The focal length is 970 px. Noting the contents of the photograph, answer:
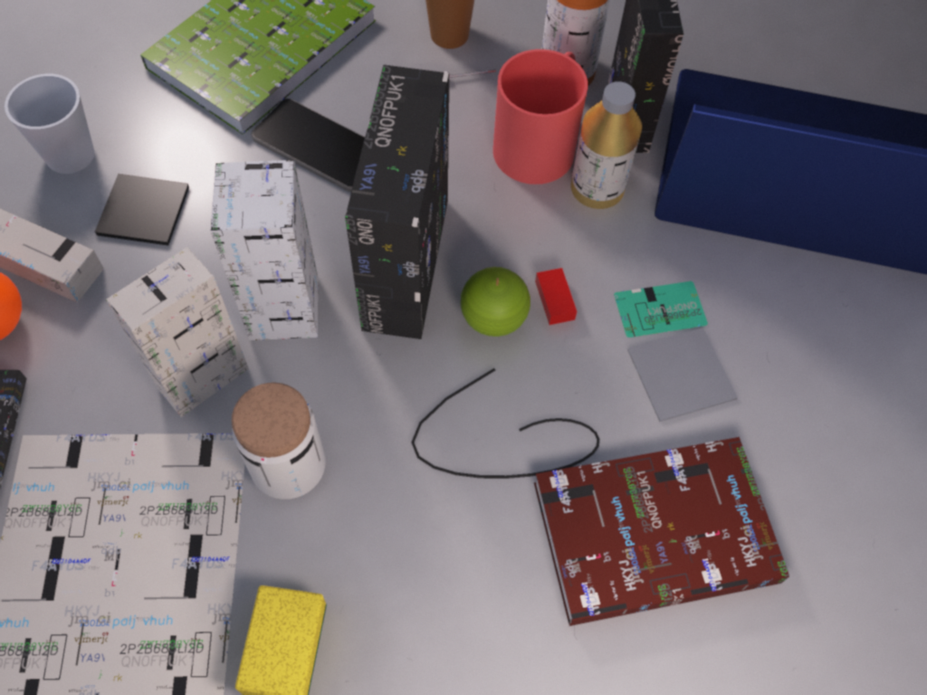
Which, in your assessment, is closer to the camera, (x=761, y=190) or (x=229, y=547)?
(x=229, y=547)

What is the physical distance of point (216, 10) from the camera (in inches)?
45.10

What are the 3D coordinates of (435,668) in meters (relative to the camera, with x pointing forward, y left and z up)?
(0.818, 0.023, -0.272)

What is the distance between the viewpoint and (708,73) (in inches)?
44.50

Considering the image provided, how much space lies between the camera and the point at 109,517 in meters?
0.87

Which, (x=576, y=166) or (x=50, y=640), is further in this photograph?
(x=576, y=166)

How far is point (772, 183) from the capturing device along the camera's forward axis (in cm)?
92.5

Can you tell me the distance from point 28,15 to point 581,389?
0.81m

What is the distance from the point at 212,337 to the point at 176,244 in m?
0.20

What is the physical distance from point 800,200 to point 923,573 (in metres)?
0.36

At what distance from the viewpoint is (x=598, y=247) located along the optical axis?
1.02 metres

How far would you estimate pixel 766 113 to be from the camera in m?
1.10

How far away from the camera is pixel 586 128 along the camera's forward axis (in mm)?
967

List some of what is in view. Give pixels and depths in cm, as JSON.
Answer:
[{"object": "tile", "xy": [142, 209], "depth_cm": 102.7}, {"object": "phone", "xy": [311, 142], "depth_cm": 107.3}]

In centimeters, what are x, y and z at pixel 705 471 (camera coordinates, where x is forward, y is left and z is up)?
(88.3, -22.1, -11.4)

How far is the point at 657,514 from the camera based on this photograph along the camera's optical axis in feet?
2.83

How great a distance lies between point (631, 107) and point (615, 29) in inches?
11.20

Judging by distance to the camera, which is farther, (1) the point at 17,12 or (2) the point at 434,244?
(1) the point at 17,12
